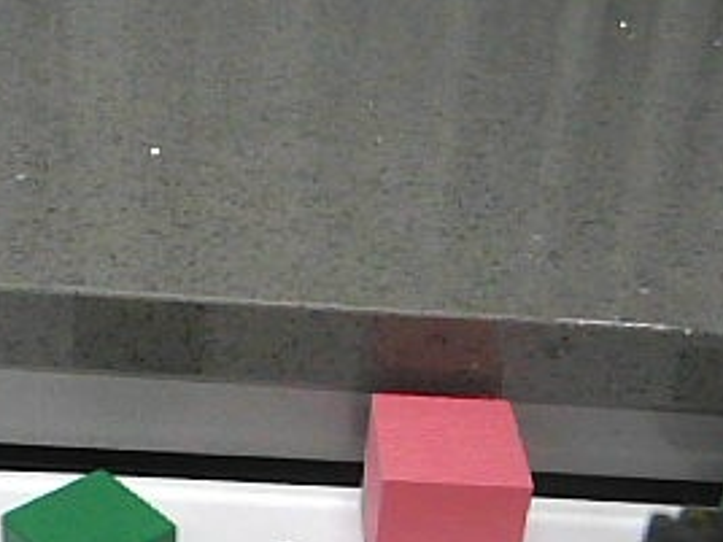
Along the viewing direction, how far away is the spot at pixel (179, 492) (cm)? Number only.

59.5

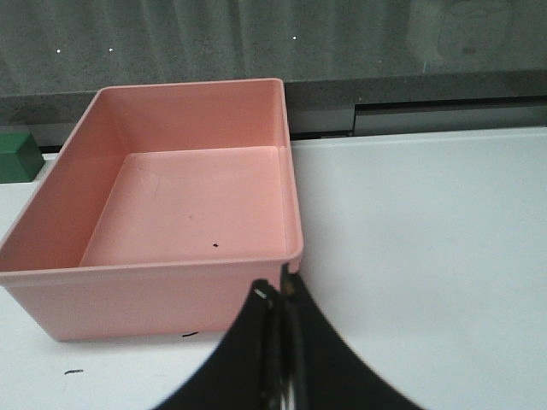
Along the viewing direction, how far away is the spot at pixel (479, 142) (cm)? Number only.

59.4

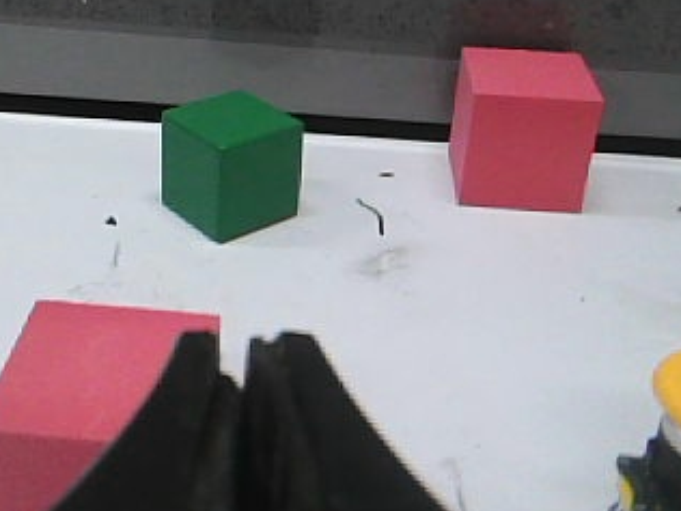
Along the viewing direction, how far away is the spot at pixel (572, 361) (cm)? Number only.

43.3

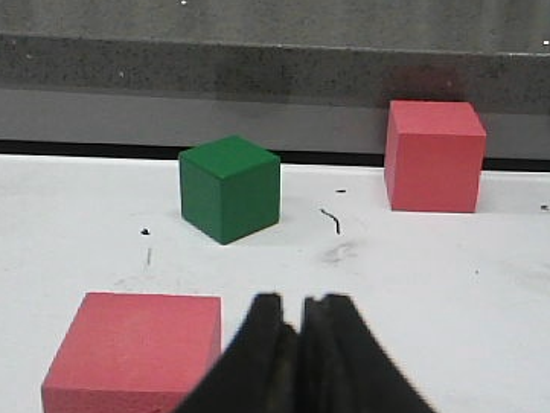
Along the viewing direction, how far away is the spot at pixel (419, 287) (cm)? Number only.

44.9

